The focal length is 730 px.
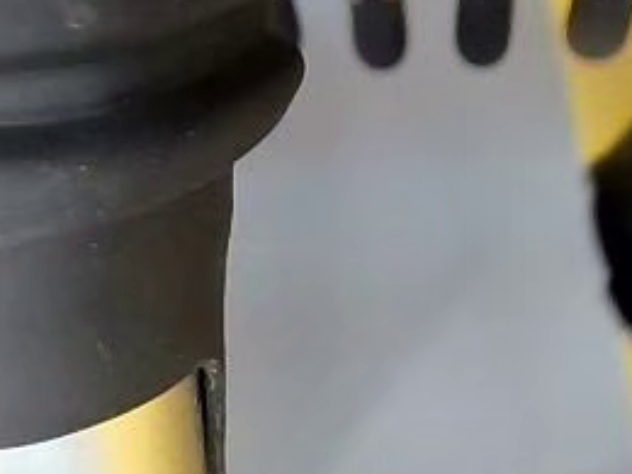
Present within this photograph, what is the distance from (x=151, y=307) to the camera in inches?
2.94

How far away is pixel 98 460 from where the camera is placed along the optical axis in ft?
0.266

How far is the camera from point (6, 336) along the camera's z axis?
0.069 meters

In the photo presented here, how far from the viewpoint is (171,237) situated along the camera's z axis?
7.2 cm

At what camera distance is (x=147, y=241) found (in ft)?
0.230

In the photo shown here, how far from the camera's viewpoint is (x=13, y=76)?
0.054m

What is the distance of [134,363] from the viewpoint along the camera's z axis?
0.077 m

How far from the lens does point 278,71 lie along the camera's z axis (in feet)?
0.239

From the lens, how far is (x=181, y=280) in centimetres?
7.6

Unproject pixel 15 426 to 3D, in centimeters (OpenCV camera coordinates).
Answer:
(-2.7, 1.7, 7.5)
